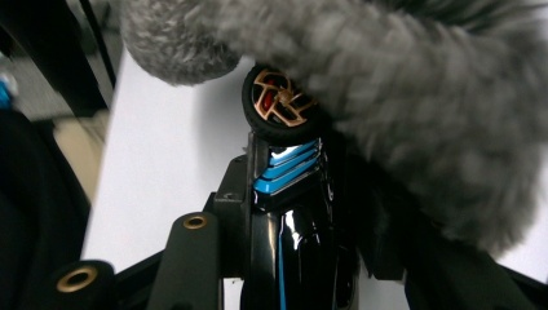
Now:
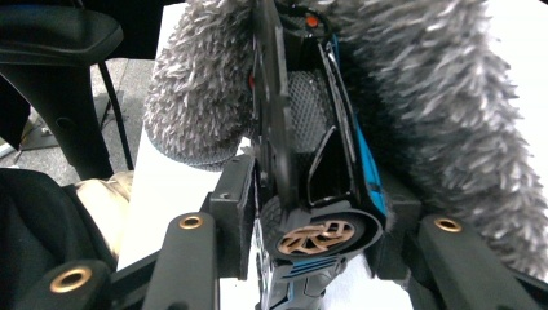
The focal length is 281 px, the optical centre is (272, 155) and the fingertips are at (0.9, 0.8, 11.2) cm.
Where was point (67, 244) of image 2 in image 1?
[41, 201]
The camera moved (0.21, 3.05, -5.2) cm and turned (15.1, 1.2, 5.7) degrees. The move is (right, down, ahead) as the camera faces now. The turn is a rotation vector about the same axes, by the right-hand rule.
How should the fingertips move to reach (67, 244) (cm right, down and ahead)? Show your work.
Match in image 1: (41, 201)
Lens distortion: small
Corrected for the turn = (41, 201) rotated by (-15.1, -1.2, -5.7) degrees = (18, 311)
Disparity in y = 311 - 244 = 67 px
Pixels from centre = 311 - 155 = 156 px
Depth = (focal length × move down - pixels from centre × move ahead) / disparity = (281 × 3.05 - 156 × (-5.2)) / 67 = (857.05 - (-811.2)) / 67 = 1668.25 / 67 = 24.9 cm
Right of the camera ≈ -18.4 cm
Down from the camera ≈ 8.0 cm
Offset = (right, down, depth) - fingertips = (-18.4, 8.0, 24.9) - (0.9, 0.8, 11.2) = (-19.3, 7.2, 13.7) cm
Between the fingers? no
